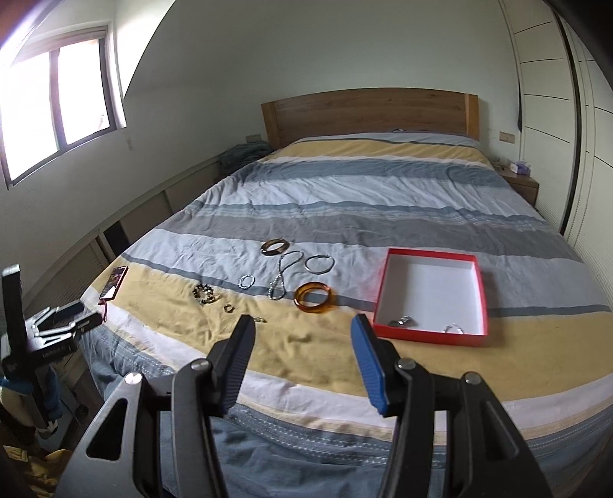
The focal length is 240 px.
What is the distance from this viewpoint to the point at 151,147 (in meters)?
1.30

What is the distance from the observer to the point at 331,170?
1171 millimetres

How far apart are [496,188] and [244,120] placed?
6.939ft

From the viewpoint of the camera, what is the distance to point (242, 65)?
1.59m

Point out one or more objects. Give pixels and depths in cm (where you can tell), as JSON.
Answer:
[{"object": "bed", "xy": [383, 184], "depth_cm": 91.3}, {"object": "chain necklace", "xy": [283, 274]}, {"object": "thin silver hoop", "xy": [320, 263]}, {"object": "brown bangle", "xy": [274, 246]}, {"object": "dark beaded bracelet", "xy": [204, 294]}, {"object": "small ring", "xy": [228, 307]}]

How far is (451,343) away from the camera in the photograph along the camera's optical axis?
312 millimetres

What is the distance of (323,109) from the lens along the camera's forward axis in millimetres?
1655

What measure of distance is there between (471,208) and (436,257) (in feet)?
1.28

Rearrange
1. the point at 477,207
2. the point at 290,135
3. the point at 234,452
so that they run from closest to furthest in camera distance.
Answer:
the point at 234,452 → the point at 477,207 → the point at 290,135

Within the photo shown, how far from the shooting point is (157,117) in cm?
126.0

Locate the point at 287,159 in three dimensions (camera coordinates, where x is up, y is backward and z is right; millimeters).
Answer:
(666, -1500, -105)

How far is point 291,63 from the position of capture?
1.49 meters

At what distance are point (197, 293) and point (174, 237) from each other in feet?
1.25

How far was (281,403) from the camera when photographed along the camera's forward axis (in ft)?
0.95

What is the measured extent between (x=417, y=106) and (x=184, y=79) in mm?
1905

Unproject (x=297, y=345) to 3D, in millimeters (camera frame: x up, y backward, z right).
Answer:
(-146, -374, -9)

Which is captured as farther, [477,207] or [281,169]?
[281,169]

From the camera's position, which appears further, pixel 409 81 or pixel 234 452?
pixel 409 81
